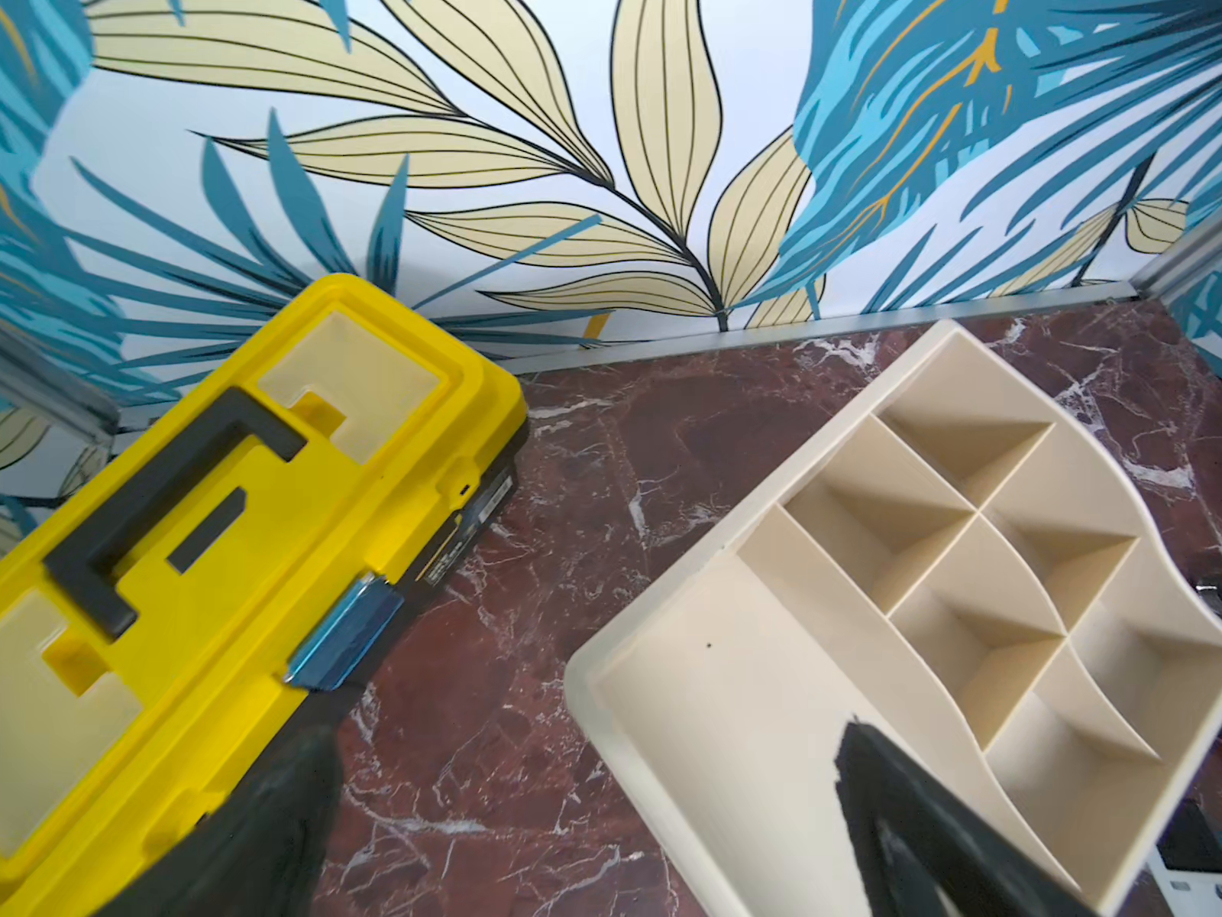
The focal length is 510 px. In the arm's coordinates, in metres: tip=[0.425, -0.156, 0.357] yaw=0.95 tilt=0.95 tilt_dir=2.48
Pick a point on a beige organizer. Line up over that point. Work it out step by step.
Beige organizer: pixel (942, 587)
Where the gripper would land: (562, 745)
Offset right in the image ≈ 0.151 m
Offset up in the image ≈ 0.054 m
Image right, in the arm's axes = (cos(yaw), sin(yaw)) = (cos(0.95), sin(0.95)) = (0.582, 0.813)
Image up, in the arm's axes = (-sin(yaw), cos(yaw)) = (-0.813, 0.582)
Move = offset right × image right + offset up × image up = 0.151 × (0.582, 0.813) + 0.054 × (-0.813, 0.582) = (0.044, 0.154) m
Target = tip + move = (0.425, -0.156) + (0.044, 0.154) = (0.469, -0.002) m
Length of the move = √(0.044² + 0.154²) = 0.160 m
Lined up before the move (within 0.02 m)? 0.160 ≥ 0.02, so no
